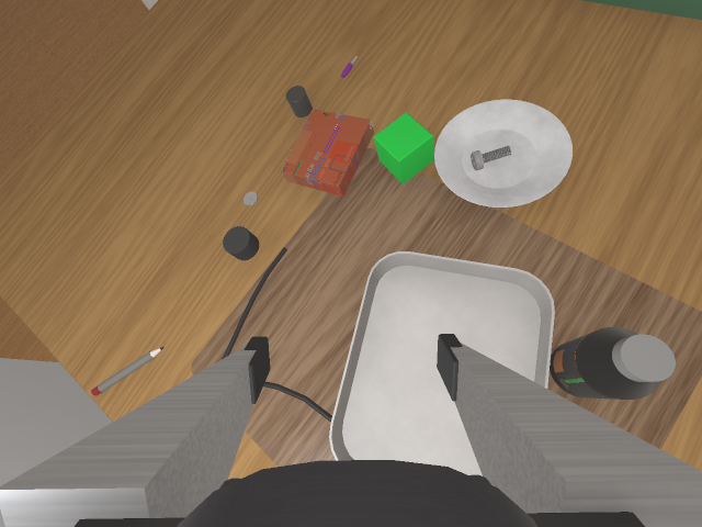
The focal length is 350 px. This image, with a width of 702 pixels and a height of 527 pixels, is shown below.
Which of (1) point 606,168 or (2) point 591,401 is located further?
(1) point 606,168

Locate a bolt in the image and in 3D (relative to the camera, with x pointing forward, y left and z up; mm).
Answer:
(488,156), at (419, -165, 128)

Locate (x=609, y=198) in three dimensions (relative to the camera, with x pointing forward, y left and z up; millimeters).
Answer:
(389, -287, 73)

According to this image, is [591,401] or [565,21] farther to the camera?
[565,21]

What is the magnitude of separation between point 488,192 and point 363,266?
0.564 feet

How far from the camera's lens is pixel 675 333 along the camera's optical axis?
33.2cm

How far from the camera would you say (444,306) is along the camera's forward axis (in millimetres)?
388

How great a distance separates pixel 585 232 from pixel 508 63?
0.264m

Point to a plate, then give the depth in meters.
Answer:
(509, 174), 0.422 meters

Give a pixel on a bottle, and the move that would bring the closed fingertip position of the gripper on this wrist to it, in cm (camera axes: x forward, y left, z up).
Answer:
(612, 365), offset (11.1, -18.2, -3.7)

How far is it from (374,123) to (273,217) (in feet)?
0.647

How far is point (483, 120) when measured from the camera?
17.63 inches

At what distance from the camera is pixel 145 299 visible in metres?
0.491

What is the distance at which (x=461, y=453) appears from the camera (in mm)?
337

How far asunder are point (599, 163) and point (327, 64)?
416 mm

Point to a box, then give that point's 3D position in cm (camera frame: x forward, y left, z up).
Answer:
[328,152], at (46.8, 3.0, 14.9)

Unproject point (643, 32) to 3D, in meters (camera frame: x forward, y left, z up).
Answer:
(0.449, -0.375, 0.296)

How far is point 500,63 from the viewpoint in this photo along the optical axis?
0.485 m

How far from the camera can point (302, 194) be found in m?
0.489

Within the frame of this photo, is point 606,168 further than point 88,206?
No

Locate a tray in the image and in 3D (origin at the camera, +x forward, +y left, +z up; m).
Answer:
[403, 354], at (0.381, -0.057, -0.099)

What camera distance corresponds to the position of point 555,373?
1.086 ft

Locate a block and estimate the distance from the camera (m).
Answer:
(405, 147), 0.413 m
